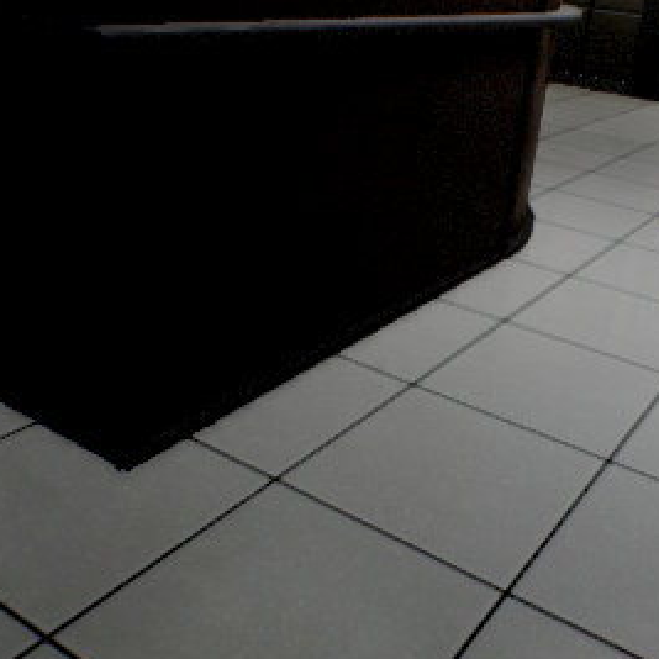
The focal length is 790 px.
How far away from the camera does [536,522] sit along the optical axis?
4.70 feet

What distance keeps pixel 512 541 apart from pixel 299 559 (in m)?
0.38

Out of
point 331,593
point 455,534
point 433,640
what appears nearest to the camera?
point 433,640

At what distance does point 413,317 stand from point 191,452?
0.87 metres

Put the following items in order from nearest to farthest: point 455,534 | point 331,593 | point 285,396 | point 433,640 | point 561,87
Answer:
point 433,640 < point 331,593 < point 455,534 < point 285,396 < point 561,87

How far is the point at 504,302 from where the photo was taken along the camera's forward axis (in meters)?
2.38

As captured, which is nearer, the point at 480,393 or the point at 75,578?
the point at 75,578

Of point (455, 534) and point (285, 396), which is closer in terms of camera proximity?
point (455, 534)

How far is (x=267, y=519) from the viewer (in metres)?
1.42

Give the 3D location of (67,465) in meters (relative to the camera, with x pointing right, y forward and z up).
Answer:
(-0.49, 1.56, -0.27)

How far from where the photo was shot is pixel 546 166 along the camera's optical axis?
401cm

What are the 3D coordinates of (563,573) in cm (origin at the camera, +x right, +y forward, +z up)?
(41, 131, -43)

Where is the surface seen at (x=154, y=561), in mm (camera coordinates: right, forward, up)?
(-281, 1320, -388)

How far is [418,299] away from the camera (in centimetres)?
226

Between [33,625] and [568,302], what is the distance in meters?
1.78

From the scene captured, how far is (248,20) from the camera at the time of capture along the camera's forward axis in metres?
1.47

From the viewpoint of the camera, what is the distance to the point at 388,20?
5.66 ft

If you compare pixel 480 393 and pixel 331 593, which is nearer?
pixel 331 593

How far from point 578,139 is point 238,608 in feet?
13.6

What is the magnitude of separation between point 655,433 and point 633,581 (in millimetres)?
533

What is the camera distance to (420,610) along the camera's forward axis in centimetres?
122

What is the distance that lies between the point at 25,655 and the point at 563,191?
3.09 meters

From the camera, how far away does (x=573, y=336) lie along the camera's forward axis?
218cm
